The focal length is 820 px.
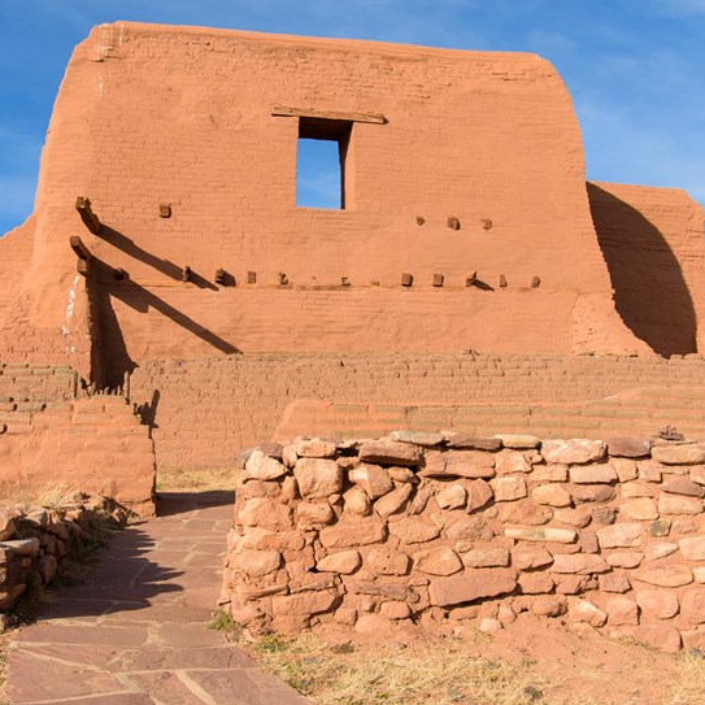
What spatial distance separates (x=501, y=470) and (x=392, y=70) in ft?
46.9

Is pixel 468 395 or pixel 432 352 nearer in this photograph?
pixel 468 395

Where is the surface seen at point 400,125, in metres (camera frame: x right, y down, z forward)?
(0.98, -4.63, 16.73)

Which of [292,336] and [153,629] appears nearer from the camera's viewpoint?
[153,629]

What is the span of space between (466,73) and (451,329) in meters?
5.65

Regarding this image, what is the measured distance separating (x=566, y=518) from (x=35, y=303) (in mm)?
12778

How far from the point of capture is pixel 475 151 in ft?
55.9

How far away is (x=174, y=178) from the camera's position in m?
15.7

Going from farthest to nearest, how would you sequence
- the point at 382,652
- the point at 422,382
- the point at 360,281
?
the point at 360,281, the point at 422,382, the point at 382,652

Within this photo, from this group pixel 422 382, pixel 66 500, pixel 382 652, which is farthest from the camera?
pixel 422 382

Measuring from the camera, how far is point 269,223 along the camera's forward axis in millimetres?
15850

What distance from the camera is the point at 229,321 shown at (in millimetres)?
15291

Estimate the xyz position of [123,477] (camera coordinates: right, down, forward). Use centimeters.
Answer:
(-235, 128, 837)

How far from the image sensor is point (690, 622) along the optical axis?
13.6 feet

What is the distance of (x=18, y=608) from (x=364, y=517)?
187 cm

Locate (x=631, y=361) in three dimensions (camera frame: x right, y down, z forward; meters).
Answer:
(4.79, 0.16, 14.14)

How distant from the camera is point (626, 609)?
419cm

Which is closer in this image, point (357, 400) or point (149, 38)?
point (357, 400)

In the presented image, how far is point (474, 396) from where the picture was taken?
1326 cm

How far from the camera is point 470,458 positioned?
433 centimetres

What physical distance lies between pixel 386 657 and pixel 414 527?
27.4 inches

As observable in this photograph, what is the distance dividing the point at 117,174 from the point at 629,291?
12138 millimetres

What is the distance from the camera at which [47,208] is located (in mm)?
15447
